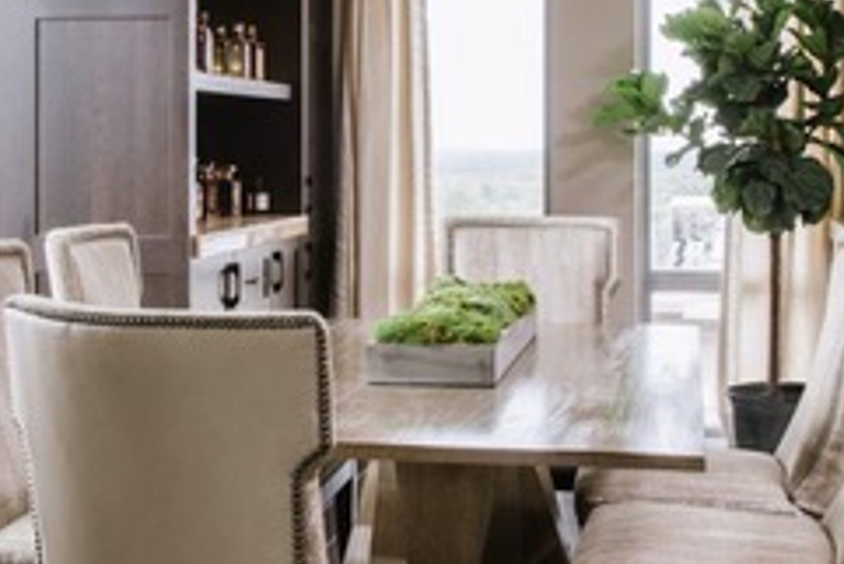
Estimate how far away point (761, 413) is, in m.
5.582
